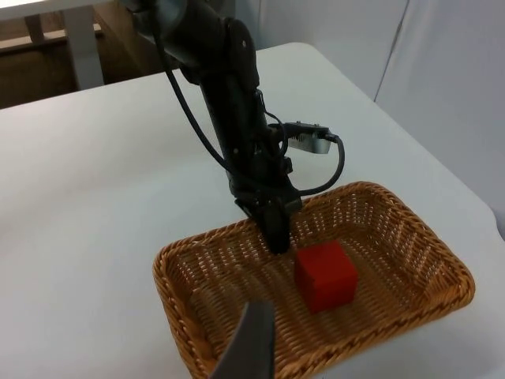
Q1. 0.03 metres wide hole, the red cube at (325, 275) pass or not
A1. nope

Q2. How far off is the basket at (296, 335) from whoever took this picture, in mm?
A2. 513 millimetres

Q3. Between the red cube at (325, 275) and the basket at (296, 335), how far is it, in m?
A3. 0.073 metres

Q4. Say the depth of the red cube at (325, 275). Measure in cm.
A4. 50.3 centimetres

